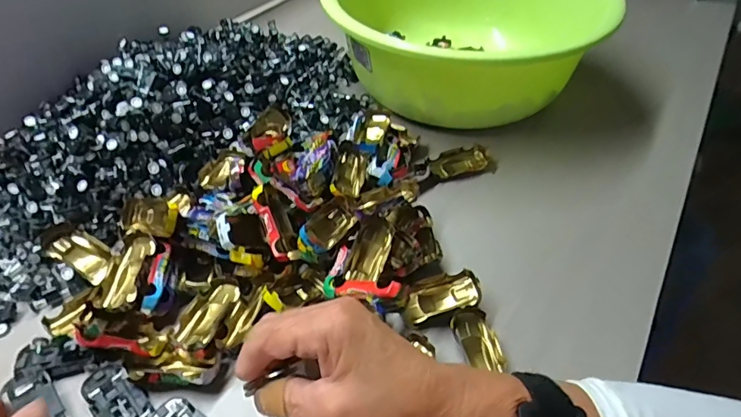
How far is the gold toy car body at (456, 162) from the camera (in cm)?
50.6
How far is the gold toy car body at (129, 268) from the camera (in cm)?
37.2
